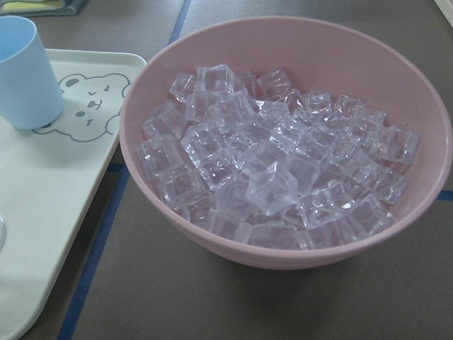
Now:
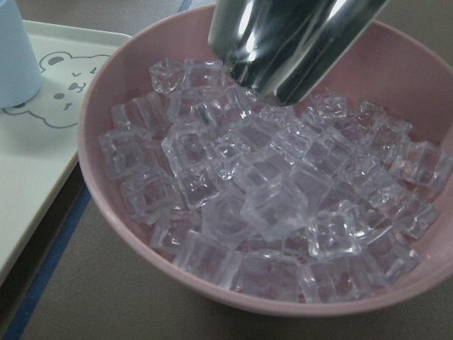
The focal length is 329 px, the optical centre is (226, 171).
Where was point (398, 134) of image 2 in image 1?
[374, 121]
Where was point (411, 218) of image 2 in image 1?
[387, 188]
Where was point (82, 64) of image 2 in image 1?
[96, 84]
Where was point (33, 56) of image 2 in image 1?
[56, 81]
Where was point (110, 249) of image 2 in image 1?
[143, 239]
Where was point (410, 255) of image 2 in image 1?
[387, 216]
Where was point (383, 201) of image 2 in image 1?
[365, 177]
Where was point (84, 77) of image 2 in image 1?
[100, 95]
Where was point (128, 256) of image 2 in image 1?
[160, 244]
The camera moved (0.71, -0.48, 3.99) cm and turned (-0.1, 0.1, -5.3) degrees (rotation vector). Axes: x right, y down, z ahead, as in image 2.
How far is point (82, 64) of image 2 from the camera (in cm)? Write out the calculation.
Match in image 1: (96, 84)
Lens distortion: small
Corrected for the turn = (96, 84) rotated by (0.1, -0.1, 5.3) degrees = (104, 72)
Shift in x = 104 - 82 = 22 px
Pixels from centre = 104 - 226 = -122 px
Depth = (focal length * move right - pixels from centre * move ahead) / shift = (329 * 0.71 - (-122) * 3.99) / 22 = (233.59 - (-486.78)) / 22 = 720.37 / 22 = 32.7 cm
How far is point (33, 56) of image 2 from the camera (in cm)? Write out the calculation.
Match in image 1: (56, 81)
Lens distortion: small
Corrected for the turn = (56, 81) rotated by (0.1, -0.1, 5.3) degrees = (64, 65)
Shift in x = 64 - 33 = 31 px
Pixels from centre = 64 - 226 = -162 px
Depth = (focal length * move right - pixels from centre * move ahead) / shift = (329 * 0.71 - (-162) * 3.99) / 31 = (233.59 - (-646.38)) / 31 = 879.97 / 31 = 28.4 cm
